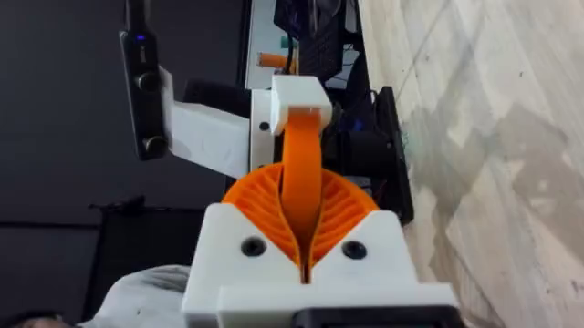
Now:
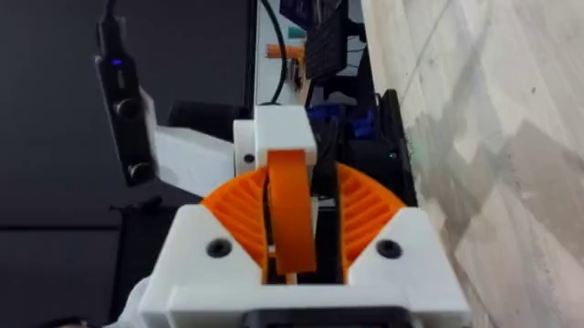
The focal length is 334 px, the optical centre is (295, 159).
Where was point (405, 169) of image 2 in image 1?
[399, 158]
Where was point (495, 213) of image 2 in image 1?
[484, 189]
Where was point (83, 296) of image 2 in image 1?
[56, 297]
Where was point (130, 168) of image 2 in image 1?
[145, 141]
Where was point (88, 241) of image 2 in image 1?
[66, 240]
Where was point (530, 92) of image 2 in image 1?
[518, 76]
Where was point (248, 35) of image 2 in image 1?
[241, 41]
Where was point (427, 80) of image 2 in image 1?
[423, 75]
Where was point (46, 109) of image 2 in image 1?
[29, 103]
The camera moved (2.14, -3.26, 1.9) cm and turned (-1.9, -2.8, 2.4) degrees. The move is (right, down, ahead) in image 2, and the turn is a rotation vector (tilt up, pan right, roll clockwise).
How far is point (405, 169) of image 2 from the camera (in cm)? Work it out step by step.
Same point in image 1: (399, 158)
Lens distortion: small
Corrected for the turn = (399, 158) rotated by (1.9, 2.8, -2.4) degrees = (417, 142)
Shift in y = 142 − 169 = -27 px
Pixels from centre = 142 − 159 = -17 px
Depth = (focal length × move down − pixels from centre × move ahead) / shift = (334 × (-3.26) − (-17) × 1.9) / (-27) = (-1088.84 − (-32.3)) / (-27) = -1056.54 / (-27) = 39.1 cm
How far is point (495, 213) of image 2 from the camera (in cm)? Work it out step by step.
Same point in image 1: (484, 189)
Lens distortion: small
Corrected for the turn = (484, 189) rotated by (1.9, 2.8, -2.4) degrees = (507, 170)
Shift in y = 170 − 213 = -43 px
Pixels from centre = 170 − 159 = 11 px
Depth = (focal length × move down − pixels from centre × move ahead) / shift = (334 × (-3.26) − 11 × 1.9) / (-43) = (-1088.84 − 20.9) / (-43) = -1109.74 / (-43) = 25.8 cm
